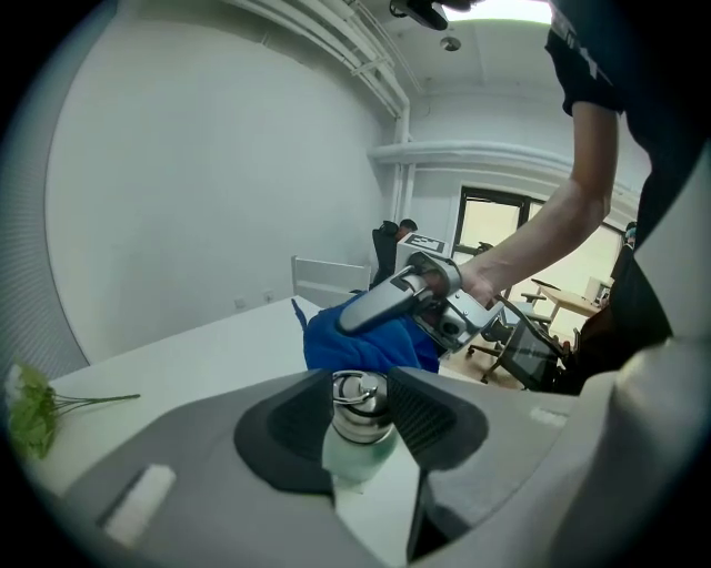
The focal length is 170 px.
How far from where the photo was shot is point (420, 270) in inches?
7.51

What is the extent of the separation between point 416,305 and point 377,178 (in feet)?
8.594

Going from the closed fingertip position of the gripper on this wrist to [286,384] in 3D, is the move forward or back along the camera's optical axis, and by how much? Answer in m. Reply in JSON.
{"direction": "back", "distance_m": 0.031}

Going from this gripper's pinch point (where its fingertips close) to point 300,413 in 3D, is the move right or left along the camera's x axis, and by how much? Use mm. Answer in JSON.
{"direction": "left", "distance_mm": 37}

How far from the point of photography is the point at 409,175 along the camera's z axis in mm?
2083

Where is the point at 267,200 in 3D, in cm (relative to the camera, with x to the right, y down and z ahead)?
(-73.3, -68.9, 118.0)

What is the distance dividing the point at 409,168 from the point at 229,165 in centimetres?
218.6

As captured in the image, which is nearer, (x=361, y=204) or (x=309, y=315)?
(x=309, y=315)

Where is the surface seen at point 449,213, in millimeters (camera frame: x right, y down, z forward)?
(1286, -1008, 2089)

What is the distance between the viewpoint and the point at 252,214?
1.118m

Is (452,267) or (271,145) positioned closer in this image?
(452,267)

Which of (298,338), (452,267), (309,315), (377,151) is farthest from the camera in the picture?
(377,151)

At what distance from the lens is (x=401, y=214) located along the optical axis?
231.6 centimetres

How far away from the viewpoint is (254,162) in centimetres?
99.7

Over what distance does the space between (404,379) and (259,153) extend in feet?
5.304

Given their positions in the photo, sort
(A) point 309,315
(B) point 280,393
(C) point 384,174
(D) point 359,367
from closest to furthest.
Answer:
(B) point 280,393 < (D) point 359,367 < (A) point 309,315 < (C) point 384,174

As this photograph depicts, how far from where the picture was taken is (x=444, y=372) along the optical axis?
27.1cm

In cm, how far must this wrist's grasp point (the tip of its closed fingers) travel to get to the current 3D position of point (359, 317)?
4.5

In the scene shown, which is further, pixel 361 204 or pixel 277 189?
pixel 361 204

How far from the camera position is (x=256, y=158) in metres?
0.989

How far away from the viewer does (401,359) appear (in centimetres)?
13.4

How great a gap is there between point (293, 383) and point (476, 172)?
109.09 inches

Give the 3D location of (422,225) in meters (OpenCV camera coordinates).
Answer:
(0.969, -0.889, 2.343)

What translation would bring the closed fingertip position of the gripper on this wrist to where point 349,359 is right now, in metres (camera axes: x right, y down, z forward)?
(-0.015, 0.006, 0.017)

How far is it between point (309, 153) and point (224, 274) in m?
1.327

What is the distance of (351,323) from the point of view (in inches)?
5.69

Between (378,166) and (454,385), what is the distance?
279.1 cm
